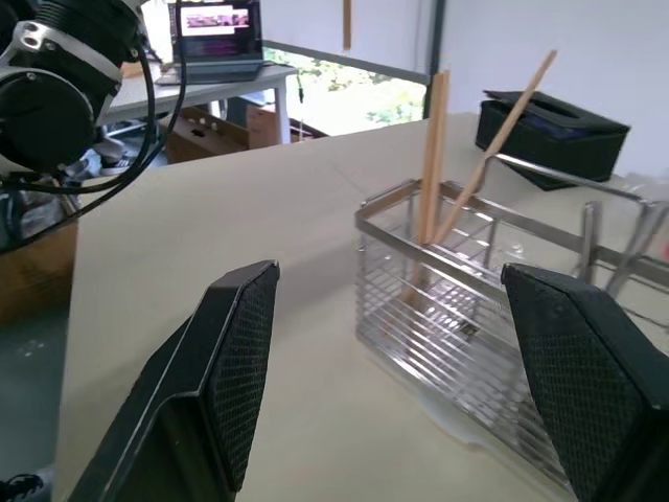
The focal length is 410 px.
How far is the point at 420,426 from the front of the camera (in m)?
0.296

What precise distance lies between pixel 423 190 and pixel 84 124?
235mm

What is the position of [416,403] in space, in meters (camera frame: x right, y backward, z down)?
(0.065, -0.310, 0.114)

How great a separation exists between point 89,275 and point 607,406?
49.9cm

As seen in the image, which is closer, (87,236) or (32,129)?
(32,129)

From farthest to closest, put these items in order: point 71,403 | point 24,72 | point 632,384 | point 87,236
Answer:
point 87,236 > point 71,403 > point 24,72 > point 632,384

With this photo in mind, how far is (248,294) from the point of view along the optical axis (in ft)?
0.253

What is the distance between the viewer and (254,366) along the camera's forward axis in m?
0.080

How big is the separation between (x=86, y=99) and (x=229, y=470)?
0.259 metres

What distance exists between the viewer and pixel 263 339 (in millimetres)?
88

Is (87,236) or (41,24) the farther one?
(87,236)

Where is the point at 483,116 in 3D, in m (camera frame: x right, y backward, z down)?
(0.264, -0.707, -0.232)

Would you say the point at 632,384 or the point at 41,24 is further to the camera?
the point at 41,24

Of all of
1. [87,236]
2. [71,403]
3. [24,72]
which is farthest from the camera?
[87,236]

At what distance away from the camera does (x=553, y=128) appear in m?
0.610

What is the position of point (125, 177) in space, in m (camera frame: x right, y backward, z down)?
(-0.183, -0.367, -0.066)

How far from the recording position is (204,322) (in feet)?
0.223

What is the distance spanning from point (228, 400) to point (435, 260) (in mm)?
185

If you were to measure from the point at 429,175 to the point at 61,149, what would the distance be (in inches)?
9.91

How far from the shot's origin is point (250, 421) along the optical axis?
75 mm

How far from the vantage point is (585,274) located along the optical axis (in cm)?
24.7

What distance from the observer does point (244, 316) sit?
0.243ft
